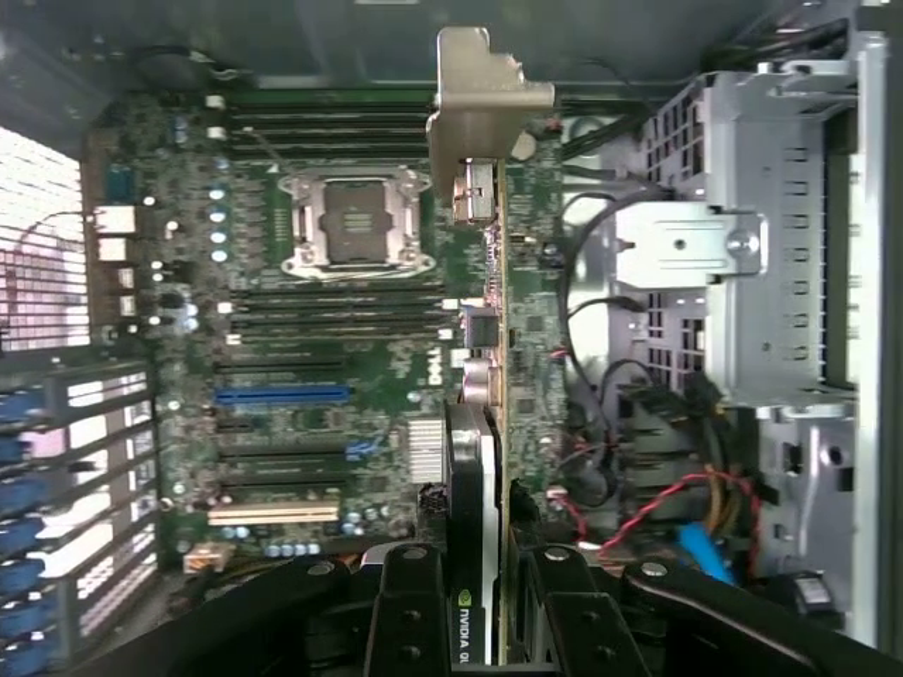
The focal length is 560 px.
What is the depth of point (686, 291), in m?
0.34
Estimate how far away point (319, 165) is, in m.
0.38
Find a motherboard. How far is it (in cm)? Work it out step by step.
Position in the image: (299, 289)
Edge pixels: (103, 331), (555, 308)
Apparent span = √((555 − 103)² + (331 − 308)²) = 453 px
True span ≈ 30.0 cm
Distance from the camera = focal length × true span ÷ apparent span = 560 × 30.0 ÷ 453 = 37.1 cm
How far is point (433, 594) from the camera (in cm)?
9.0
